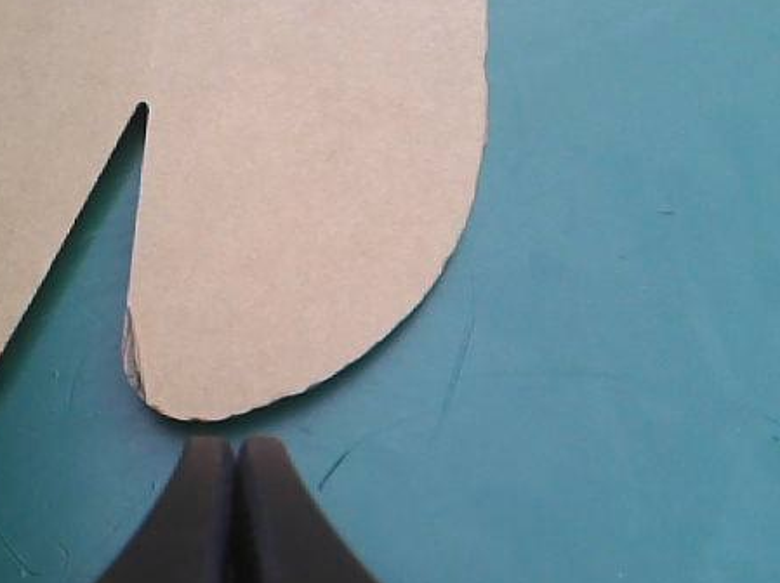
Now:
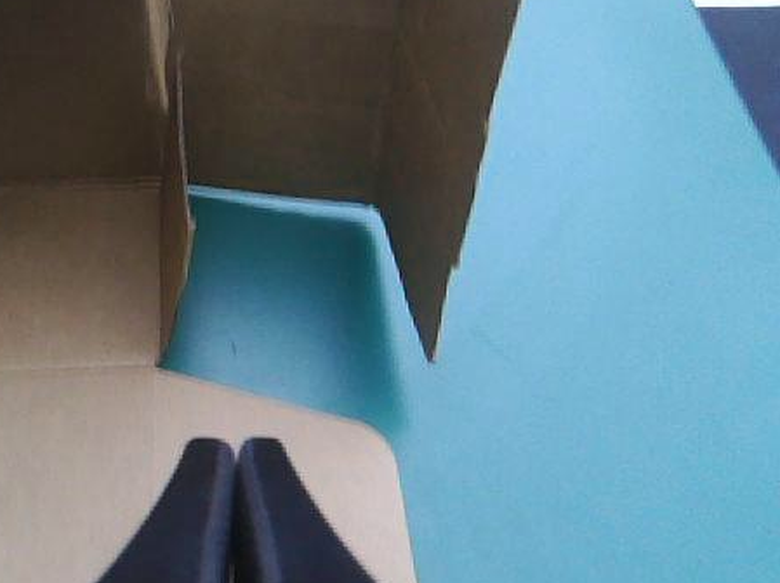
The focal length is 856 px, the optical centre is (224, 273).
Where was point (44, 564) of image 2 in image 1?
[198, 188]
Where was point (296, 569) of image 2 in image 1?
on the gripper
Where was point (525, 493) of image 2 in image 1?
out of view
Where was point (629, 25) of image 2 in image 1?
out of view
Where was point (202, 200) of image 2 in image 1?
out of view
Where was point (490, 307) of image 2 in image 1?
out of view
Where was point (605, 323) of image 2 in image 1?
out of view
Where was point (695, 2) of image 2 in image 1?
out of view
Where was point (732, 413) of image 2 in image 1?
out of view
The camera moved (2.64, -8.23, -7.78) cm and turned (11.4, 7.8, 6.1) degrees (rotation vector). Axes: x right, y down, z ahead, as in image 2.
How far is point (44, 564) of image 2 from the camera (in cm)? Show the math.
Same point in image 1: (198, 188)
Lens distortion: small
With the camera's turn undone = (198, 188) rotated by (-11.4, -7.8, -6.1) degrees = (80, 368)
Parallax in y = 368 − 564 = -196 px
Pixels from centre = 368 − 273 = 95 px
Depth = (focal length × move down − pixels from centre × move ahead) ÷ parallax = (856 × (-8.23) − 95 × (-7.78)) ÷ (-196) = (-7044.88 − (-739.1)) ÷ (-196) = -6305.78 ÷ (-196) = 32.2 cm
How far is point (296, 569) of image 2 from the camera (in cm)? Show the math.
Same point in image 1: it moves with the camera, so can't triangulate
Depth by eye ≈ 8.4 cm
